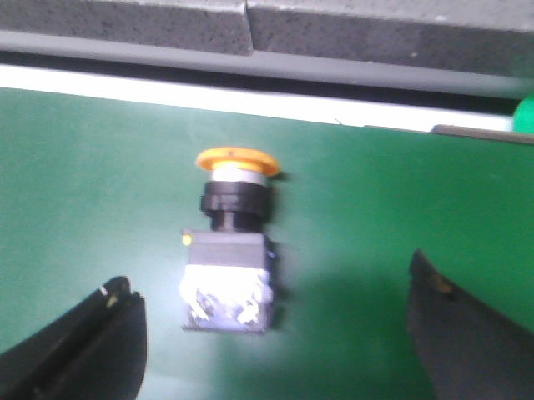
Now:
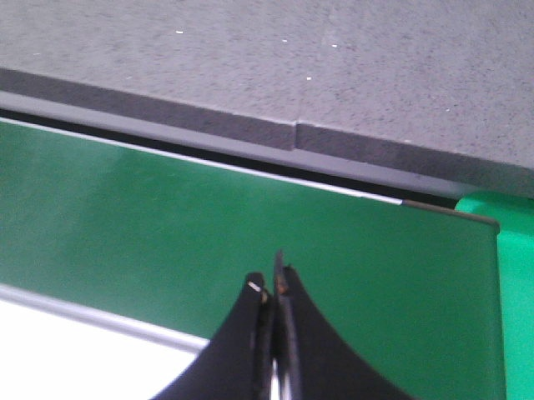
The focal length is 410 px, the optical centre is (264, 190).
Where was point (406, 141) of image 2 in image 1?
[438, 18]
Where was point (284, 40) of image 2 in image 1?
out of view
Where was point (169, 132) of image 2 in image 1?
[61, 45]
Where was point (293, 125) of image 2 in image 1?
[241, 12]
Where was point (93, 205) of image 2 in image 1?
out of view
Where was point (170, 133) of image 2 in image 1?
[63, 46]
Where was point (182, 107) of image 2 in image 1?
[56, 2]
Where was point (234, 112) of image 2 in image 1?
[140, 1]
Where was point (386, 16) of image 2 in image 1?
out of view
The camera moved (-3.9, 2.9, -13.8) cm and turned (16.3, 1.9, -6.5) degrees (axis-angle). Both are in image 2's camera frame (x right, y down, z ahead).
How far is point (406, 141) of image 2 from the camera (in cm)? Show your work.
Same point in image 1: (438, 18)
Lens distortion: small
With the camera's turn undone = (438, 18) rotated by (-16.3, -1.9, 6.5) degrees = (422, 163)
Parallax in y = 163 - 141 = 22 px
Pixels from centre = 163 - 190 = -27 px
Depth = (focal length * move down - pixels from centre * move ahead) / parallax = (410 * 2.9 - (-27) * (-13.8)) / 22 = (1189 - 372.6) / 22 = 816.4 / 22 = 37.1 cm
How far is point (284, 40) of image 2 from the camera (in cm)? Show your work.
Same point in image 1: out of view, so can't triangulate
Depth by eye: about 44.4 cm
